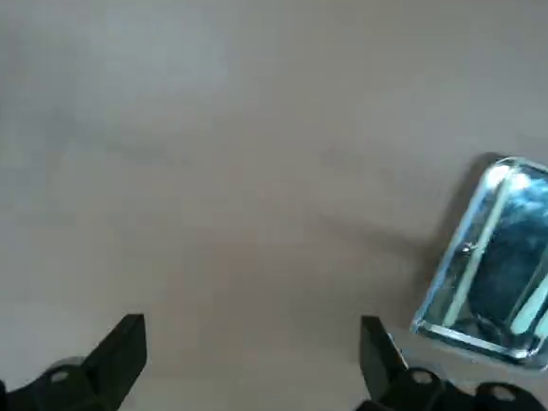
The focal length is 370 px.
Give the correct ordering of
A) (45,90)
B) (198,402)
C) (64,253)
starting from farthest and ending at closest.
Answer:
(198,402)
(64,253)
(45,90)

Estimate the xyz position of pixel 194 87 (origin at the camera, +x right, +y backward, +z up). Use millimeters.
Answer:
(-99, -457, 147)

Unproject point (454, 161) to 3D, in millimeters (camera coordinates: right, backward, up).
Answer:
(232, -469, 57)

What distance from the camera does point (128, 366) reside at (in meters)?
0.128

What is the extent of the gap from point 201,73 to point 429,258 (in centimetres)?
38.6

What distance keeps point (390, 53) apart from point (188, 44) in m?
0.245

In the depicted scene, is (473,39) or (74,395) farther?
(473,39)

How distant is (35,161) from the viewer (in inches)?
19.19

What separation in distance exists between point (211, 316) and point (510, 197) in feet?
1.416

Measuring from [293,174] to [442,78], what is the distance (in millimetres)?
217

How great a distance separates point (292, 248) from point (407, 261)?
15.9 centimetres

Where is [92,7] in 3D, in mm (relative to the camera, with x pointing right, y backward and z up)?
(-219, -437, 240)

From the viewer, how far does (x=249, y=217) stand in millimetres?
496

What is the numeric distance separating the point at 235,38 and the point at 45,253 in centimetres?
39.6

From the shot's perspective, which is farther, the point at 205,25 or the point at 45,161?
the point at 45,161

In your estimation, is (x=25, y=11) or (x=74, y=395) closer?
(x=74, y=395)

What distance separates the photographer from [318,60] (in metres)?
0.444

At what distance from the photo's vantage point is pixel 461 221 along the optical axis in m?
0.482

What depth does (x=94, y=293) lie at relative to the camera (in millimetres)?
532

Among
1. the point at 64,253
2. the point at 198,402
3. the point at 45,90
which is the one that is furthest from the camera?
the point at 198,402

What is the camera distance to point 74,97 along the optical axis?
465 millimetres

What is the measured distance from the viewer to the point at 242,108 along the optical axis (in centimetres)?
46.1

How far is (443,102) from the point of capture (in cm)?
45.2
